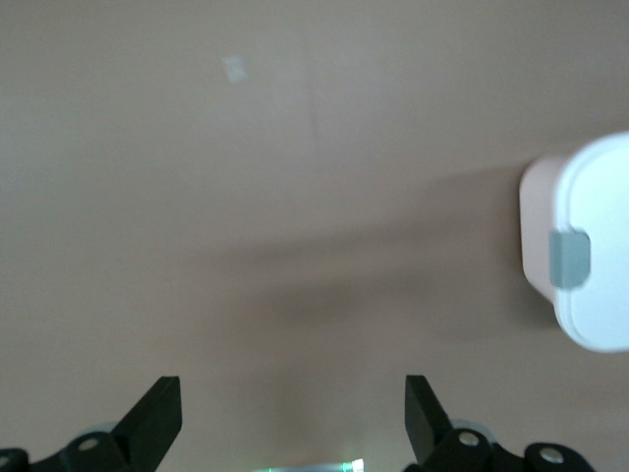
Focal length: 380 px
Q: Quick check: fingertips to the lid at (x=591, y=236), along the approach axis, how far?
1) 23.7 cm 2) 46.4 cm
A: 1)
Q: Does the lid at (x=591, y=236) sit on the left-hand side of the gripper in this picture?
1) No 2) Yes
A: 1)
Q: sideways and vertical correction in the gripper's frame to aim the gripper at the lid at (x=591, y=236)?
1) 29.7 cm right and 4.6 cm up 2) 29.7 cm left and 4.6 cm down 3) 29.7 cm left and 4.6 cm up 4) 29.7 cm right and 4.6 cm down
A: 1)
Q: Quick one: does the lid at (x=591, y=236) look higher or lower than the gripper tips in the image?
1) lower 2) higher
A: 2)
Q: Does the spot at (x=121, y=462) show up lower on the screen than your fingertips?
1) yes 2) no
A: 1)
